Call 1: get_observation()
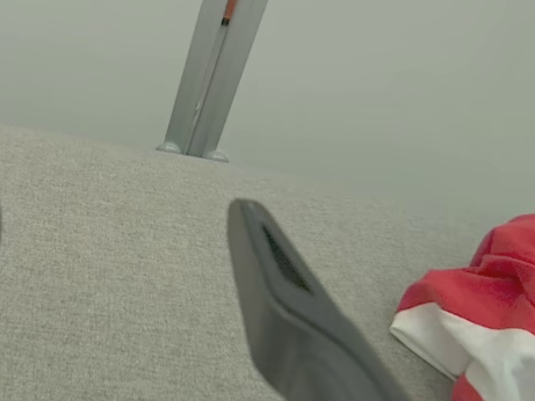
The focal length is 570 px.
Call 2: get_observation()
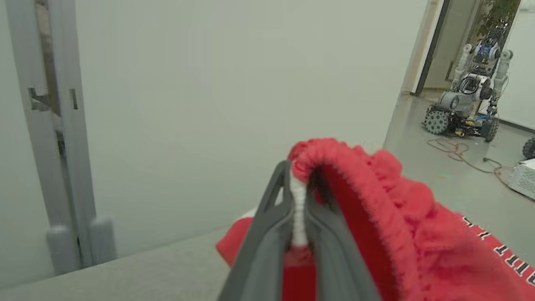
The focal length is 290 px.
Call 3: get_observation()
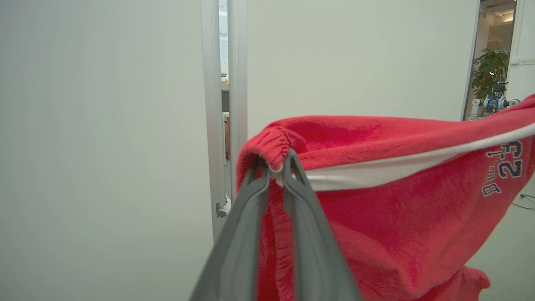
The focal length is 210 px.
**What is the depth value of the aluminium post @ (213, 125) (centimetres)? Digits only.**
41.9

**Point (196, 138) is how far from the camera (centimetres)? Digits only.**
41.2

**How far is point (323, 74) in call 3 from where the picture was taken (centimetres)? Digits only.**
49.3

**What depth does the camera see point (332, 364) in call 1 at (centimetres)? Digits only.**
7.9

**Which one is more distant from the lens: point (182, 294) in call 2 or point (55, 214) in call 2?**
point (55, 214) in call 2

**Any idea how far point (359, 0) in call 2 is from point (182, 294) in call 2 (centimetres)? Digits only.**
77.6

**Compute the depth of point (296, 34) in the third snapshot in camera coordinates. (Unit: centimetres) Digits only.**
44.7

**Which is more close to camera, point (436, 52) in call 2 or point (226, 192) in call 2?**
point (226, 192) in call 2

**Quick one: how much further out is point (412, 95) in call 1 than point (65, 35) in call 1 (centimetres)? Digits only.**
18.2

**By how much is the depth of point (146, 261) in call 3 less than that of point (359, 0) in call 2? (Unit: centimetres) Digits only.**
30.9

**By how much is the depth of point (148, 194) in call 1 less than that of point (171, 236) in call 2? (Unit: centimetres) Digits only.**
31.8

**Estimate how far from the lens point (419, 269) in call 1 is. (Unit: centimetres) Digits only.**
41.5

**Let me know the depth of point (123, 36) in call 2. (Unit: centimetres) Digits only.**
49.0

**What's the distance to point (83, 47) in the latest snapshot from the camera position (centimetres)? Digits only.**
31.3

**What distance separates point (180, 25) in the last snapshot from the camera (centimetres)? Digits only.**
36.1

